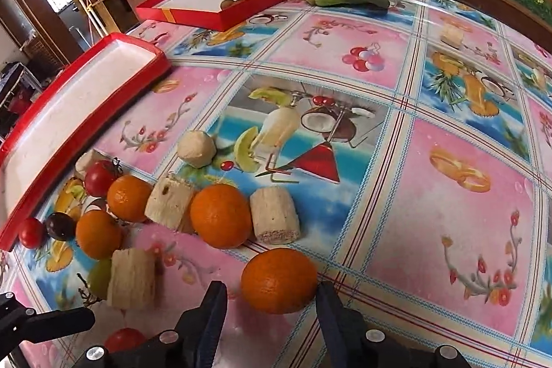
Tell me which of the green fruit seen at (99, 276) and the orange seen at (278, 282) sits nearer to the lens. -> the orange
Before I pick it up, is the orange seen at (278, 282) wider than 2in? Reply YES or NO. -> NO
